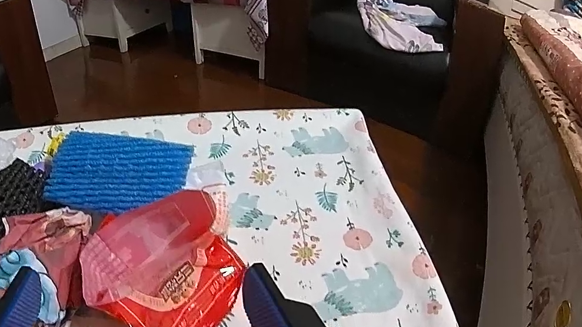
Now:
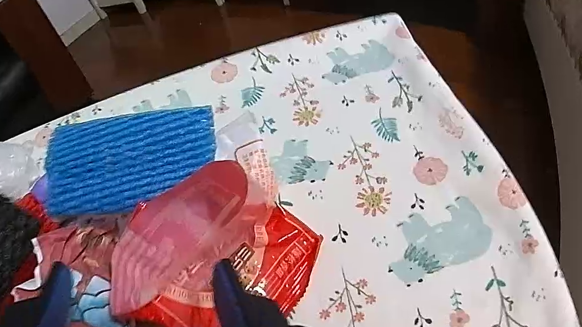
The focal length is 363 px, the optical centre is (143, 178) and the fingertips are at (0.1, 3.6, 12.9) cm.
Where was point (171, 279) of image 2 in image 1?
[128, 283]
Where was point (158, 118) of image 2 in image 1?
[148, 145]
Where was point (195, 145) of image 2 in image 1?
[170, 174]
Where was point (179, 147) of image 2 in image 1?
[157, 173]
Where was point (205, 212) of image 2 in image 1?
[163, 231]
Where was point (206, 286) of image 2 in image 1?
[154, 292]
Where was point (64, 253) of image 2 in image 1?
[26, 234]
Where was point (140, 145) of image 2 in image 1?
[127, 163]
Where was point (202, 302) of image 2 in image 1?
[152, 305]
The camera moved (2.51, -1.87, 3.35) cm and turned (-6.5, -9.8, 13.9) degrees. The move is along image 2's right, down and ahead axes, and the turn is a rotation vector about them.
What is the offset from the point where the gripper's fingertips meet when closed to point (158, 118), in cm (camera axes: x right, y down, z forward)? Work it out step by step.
Match in image 1: (148, 145)
Lens distortion: small
With the camera's turn undone = (148, 145) rotated by (6.5, 9.8, -13.9) degrees = (197, 94)
Shift in x = 197 - 158 = 39 px
Pixels from centre = 197 - 143 = 54 px
Depth = (focal length × move right - pixels from centre × move ahead) / shift = (363 × 2.51 - 54 × 3.35) / 39 = (911.13 - 180.9) / 39 = 730.23 / 39 = 18.7 cm
Right of the camera = (x - centre x) × depth / focal length = (158 - 143) × 18.7 / 363 = 0.8 cm
Down from the camera = (y - centre y) × depth / focal length = (118 - 178) × 18.7 / 363 = -3.1 cm
From the fingertips = (right, down, depth) - fingertips = (0.8, -3.1, 18.7) - (0.1, 3.6, 12.9) = (0.7, -6.7, 5.8) cm
Would the fingertips close on that exact spot? no
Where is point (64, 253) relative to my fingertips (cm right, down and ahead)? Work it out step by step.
Match in image 1: (26, 234)
Lens distortion: small
With the camera's turn undone = (26, 234) rotated by (6.5, 9.8, -13.9) degrees = (103, 209)
Shift in y = 209 - 253 = -44 px
Pixels from centre = 209 - 178 = 31 px
Depth = (focal length × move down - pixels from centre × move ahead) / shift = (363 × (-1.87) - 31 × 3.35) / (-44) = (-678.81 - 103.85) / (-44) = -782.66 / (-44) = 17.8 cm
Right of the camera ≈ -4.0 cm
Down from the camera ≈ 3.8 cm
From the fingertips = (right, down, depth) - fingertips = (-4.0, 3.8, 17.8) - (0.1, 3.6, 12.9) = (-4.1, 0.2, 4.9) cm
Would the fingertips close on that exact spot? no
